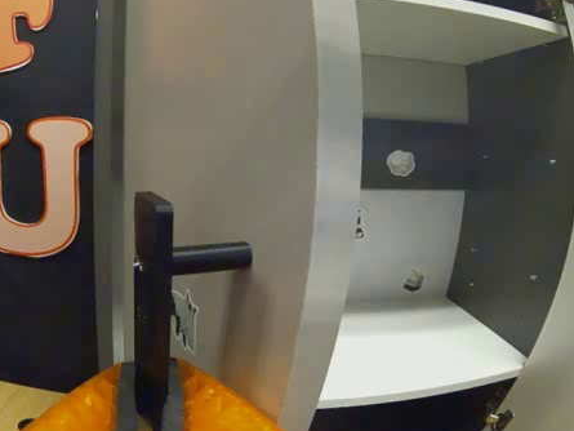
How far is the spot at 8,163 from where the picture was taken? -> about 50.4 cm
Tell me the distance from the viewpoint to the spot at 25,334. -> about 59.8 cm
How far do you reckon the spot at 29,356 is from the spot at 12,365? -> about 5.6 cm
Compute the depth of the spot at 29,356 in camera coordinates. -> about 61.4 cm
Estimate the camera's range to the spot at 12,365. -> about 61.5 cm
